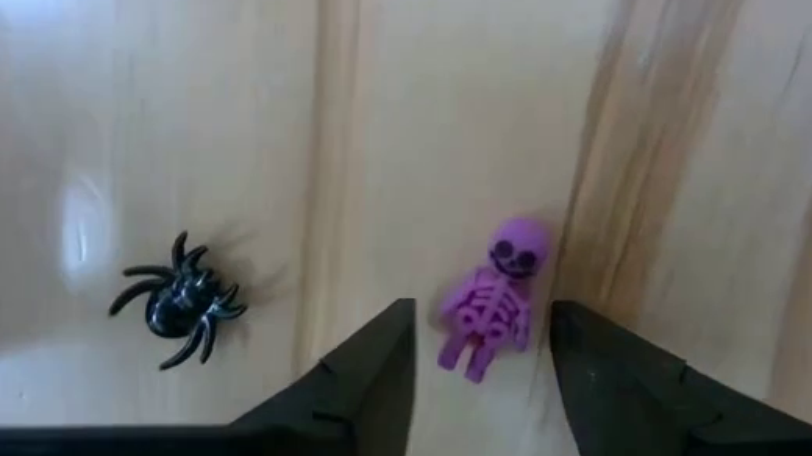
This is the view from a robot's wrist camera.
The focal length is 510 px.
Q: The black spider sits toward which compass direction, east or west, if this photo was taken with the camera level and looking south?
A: east
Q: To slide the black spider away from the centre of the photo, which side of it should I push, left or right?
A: right
